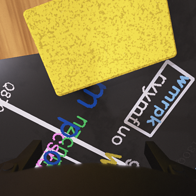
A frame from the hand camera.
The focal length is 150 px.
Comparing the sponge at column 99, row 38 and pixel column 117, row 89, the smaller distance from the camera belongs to the sponge at column 99, row 38.
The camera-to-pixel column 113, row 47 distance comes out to 11.8 centimetres.
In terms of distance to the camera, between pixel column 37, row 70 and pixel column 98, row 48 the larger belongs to pixel column 37, row 70.
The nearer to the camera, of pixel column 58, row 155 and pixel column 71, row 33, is pixel column 71, row 33.
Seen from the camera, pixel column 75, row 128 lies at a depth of 17.6 centimetres.
